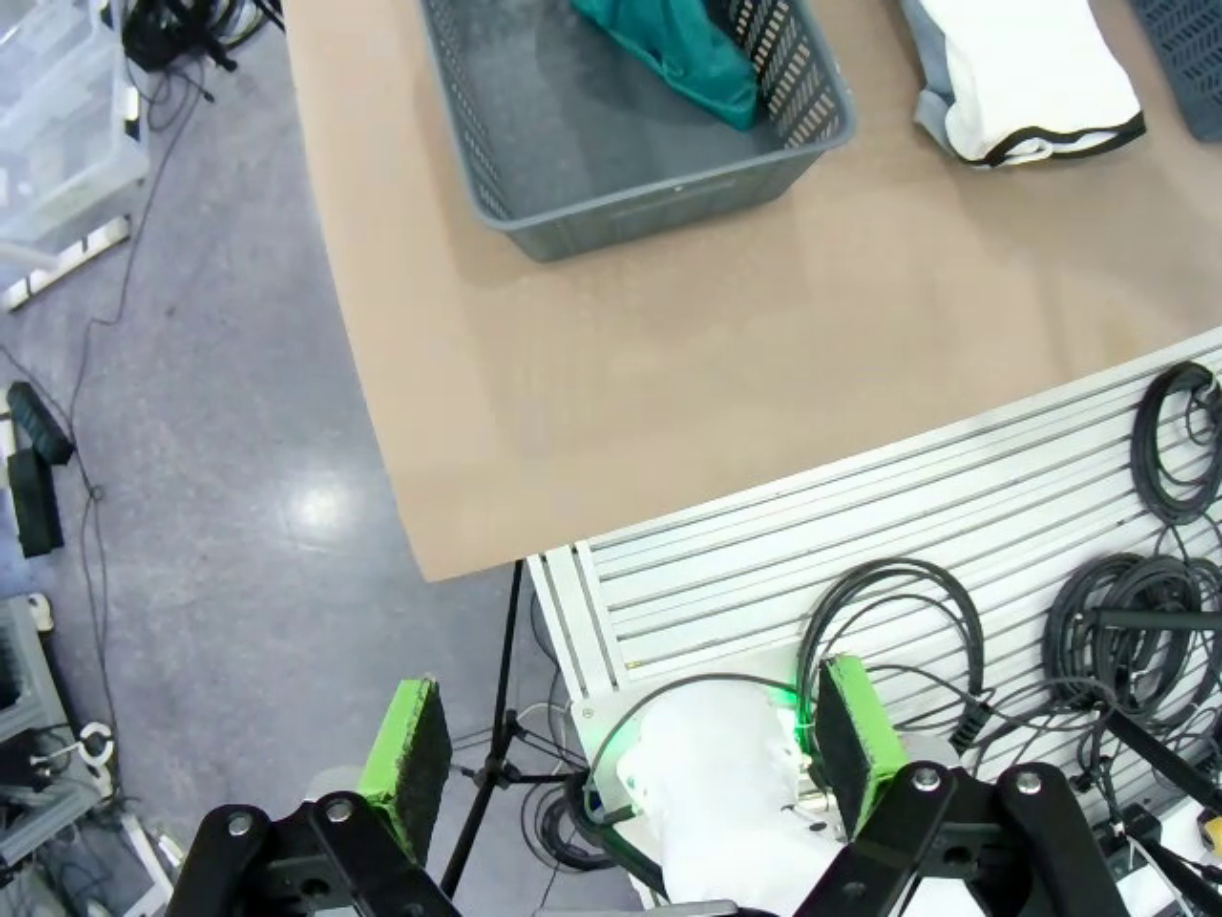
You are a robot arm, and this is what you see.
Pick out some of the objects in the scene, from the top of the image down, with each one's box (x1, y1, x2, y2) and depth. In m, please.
1. gray plastic basket: [420, 0, 855, 262]; 0.464 m
2. green cloth: [573, 0, 758, 130]; 0.419 m
3. folded white shirt: [905, 0, 1146, 166]; 0.389 m
4. clear plastic bin: [0, 46, 149, 245]; 1.317 m
5. black tripod: [439, 560, 567, 900]; 1.055 m

